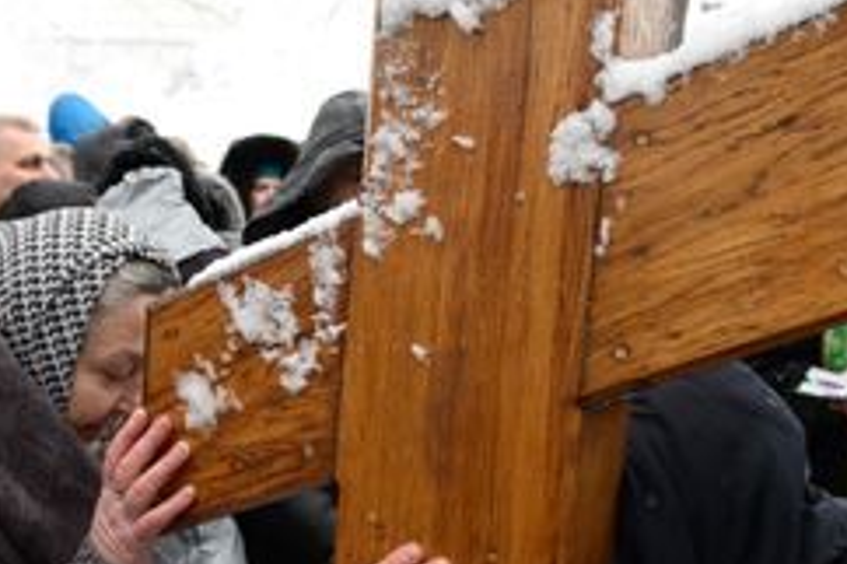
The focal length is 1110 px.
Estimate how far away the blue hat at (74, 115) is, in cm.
578.9
